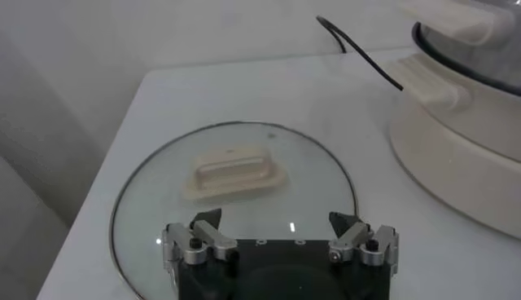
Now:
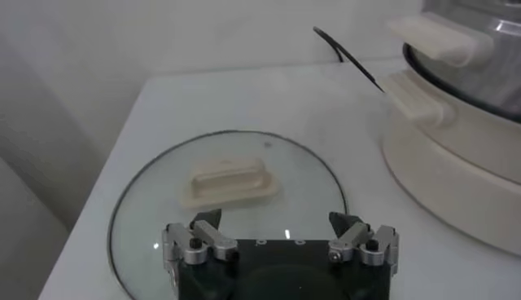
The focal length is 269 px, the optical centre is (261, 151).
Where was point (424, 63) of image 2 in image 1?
[436, 46]
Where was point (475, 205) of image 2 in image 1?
[489, 192]
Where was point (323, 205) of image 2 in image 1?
[330, 195]
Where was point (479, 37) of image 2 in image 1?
[499, 13]
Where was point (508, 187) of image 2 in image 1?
out of view
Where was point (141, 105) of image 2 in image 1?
[141, 98]
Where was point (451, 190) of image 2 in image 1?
[464, 177]
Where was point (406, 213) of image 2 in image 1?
[416, 202]
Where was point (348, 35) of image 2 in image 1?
[351, 25]
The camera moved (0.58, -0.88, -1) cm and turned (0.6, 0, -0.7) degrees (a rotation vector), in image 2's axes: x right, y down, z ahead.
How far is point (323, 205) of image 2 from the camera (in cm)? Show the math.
In image 1: (330, 195)
Lens distortion: small
Without the rotation = (330, 195) rotated by (-0.6, 0, 0.7) degrees = (330, 199)
Shift in x = 330 − 323 = 7 px, too small to triangulate
Estimated depth ≈ 32.2 cm
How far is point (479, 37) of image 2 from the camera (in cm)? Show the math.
In image 1: (499, 13)
Lens distortion: small
Without the rotation = (499, 13) rotated by (-0.6, 0, 0.7) degrees = (499, 19)
Shift in x = 499 − 479 = 20 px
Pixels from centre = 499 − 261 = 238 px
Depth = (focal length × move right − pixels from centre × move ahead) ÷ shift = (269 × 0.58 − 238 × (-1)) ÷ 20 = (156.02 − (-238)) ÷ 20 = 394.02 ÷ 20 = 19.7 cm
